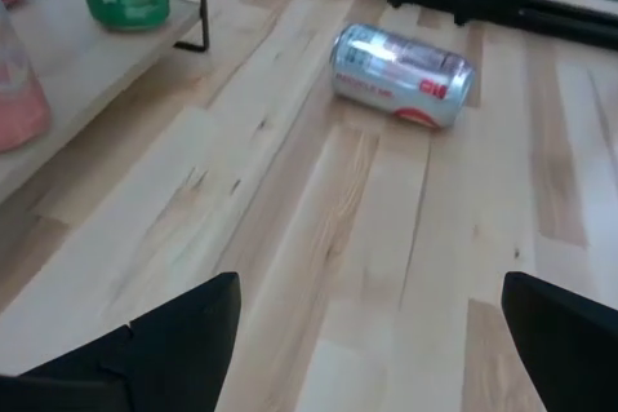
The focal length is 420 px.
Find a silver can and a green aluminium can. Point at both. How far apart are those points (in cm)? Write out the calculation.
Silver can: pixel (398, 74), depth ≈ 35.6 cm
Green aluminium can: pixel (128, 5), depth ≈ 33.3 cm
Difference across the image ≈ 22.5 cm
Depth difference = 35.6 - 33.3 = 2.3 cm
Straight-line distance = √(difference across the image² + depth difference²) = √(22.5² + 2.3²) = 22.6 cm
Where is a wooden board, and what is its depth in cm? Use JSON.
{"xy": [90, 61], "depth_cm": 32.0}
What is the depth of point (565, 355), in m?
0.082
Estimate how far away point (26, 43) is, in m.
0.324
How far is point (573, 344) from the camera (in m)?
0.080
